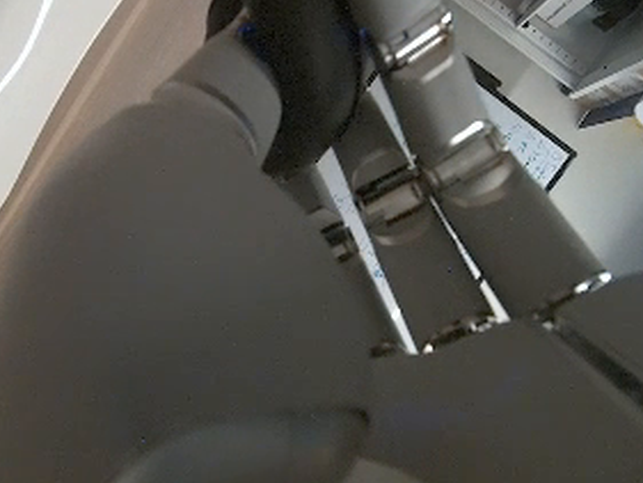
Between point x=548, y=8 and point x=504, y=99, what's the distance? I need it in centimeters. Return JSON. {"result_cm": 32}
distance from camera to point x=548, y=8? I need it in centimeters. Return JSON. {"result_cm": 194}
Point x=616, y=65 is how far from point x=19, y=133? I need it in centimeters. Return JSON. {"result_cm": 203}
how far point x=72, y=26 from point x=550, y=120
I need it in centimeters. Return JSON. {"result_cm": 224}
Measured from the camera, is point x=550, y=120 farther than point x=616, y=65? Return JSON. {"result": true}
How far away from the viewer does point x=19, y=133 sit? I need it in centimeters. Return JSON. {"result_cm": 27}
